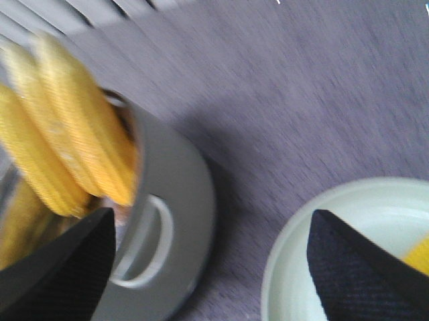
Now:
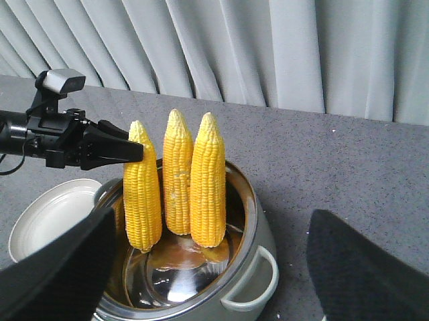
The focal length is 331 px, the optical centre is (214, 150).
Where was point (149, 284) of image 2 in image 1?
hidden
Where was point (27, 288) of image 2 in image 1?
on the gripper
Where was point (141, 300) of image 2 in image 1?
hidden
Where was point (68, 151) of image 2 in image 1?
moved
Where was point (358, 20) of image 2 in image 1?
out of view
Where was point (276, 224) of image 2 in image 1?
[222, 150]
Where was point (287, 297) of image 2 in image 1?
[238, 237]
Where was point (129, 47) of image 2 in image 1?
out of view
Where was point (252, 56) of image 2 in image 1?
out of view
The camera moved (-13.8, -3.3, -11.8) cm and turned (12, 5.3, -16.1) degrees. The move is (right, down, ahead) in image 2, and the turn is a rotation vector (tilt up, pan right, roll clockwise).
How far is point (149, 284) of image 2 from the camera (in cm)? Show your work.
Match in image 1: hidden, so can't triangulate
Depth by eye: about 44.9 cm
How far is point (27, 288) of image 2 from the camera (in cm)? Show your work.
Match in image 1: it moves with the camera, so can't triangulate
Depth by eye: about 6.7 cm
